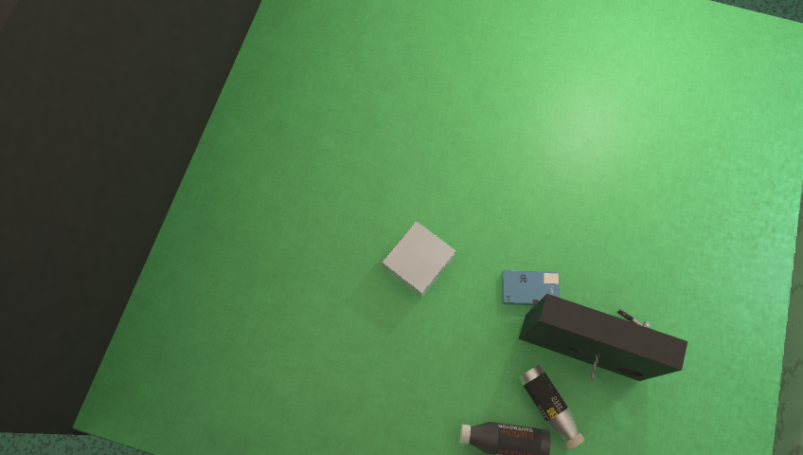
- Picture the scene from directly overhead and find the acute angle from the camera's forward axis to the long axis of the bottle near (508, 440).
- 84°
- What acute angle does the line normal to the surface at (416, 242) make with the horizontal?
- 90°
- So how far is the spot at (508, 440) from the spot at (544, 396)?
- 94 millimeters
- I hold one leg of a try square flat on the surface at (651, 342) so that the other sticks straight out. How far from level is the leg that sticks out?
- 90°
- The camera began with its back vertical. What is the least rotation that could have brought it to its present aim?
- 71°
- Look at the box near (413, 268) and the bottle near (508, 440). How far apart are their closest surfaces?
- 223 millimeters
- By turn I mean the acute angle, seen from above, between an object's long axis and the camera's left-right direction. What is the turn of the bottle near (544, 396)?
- 59°
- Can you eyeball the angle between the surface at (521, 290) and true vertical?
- 90°
